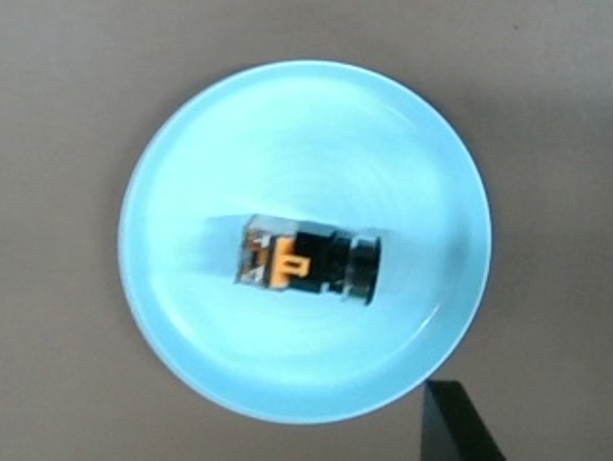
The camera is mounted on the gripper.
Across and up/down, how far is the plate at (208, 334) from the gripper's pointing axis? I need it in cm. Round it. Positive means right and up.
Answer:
(-1, -6)
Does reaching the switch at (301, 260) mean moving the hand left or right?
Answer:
right
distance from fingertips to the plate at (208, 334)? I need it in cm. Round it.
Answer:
23
